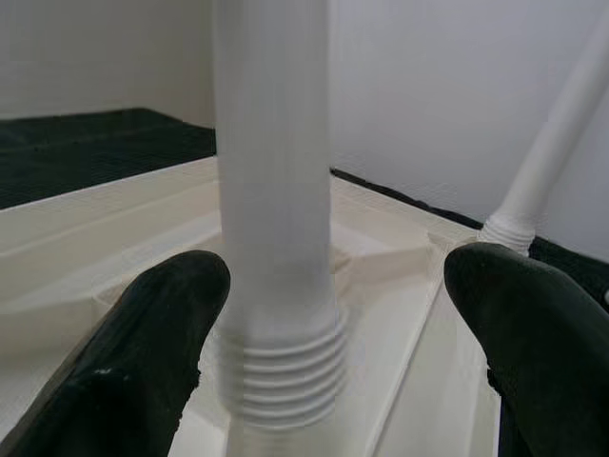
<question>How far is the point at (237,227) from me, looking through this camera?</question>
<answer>approximately 0.108 m</answer>
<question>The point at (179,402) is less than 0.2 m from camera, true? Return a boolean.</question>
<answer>true</answer>
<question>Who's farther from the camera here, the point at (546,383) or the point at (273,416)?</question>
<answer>the point at (273,416)</answer>
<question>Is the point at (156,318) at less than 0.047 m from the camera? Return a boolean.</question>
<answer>false</answer>
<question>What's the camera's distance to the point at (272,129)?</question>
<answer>approximately 0.093 m</answer>
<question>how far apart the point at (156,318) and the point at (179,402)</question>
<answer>approximately 0.017 m</answer>
